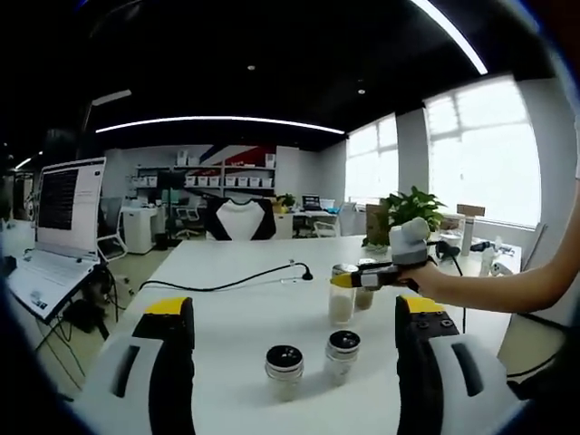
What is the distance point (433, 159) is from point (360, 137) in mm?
2033

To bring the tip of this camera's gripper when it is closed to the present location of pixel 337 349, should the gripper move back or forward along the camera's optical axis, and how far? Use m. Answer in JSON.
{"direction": "forward", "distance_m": 0.068}

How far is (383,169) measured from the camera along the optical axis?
319.1 cm

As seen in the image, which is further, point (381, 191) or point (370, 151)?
point (370, 151)

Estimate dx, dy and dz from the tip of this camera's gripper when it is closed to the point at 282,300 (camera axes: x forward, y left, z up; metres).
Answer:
(0.344, 0.033, -0.174)

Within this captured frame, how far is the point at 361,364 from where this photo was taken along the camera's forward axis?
23.5cm

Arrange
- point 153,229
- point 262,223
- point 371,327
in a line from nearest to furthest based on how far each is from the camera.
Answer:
point 371,327 < point 262,223 < point 153,229

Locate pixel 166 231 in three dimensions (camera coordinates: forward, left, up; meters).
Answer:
(3.449, 2.821, -0.348)

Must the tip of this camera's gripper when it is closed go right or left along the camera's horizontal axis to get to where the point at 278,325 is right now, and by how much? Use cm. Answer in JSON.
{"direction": "left", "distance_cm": 3.4}

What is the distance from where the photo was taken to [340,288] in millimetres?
340

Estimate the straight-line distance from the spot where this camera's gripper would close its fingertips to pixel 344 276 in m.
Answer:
0.23

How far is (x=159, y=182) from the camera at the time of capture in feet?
9.57

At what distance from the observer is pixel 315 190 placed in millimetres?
5644

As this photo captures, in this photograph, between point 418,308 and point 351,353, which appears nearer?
point 418,308

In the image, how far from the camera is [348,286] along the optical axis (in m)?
0.32

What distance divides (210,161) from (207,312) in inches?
207.63

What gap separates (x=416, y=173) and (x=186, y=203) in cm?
523.3

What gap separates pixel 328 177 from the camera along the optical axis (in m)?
5.20

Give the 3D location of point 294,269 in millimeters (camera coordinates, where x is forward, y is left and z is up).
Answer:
(696, 3, -203)

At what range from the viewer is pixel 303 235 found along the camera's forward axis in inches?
160.83

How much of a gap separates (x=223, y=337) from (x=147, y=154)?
6076mm

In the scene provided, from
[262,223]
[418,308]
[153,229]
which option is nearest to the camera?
[418,308]

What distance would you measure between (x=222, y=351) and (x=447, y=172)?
2857 millimetres

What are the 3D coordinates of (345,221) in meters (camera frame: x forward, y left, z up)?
(1.864, -0.502, -0.060)

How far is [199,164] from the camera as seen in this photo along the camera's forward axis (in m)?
4.71

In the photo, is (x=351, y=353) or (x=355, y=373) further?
(x=355, y=373)

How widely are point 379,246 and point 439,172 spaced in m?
1.97
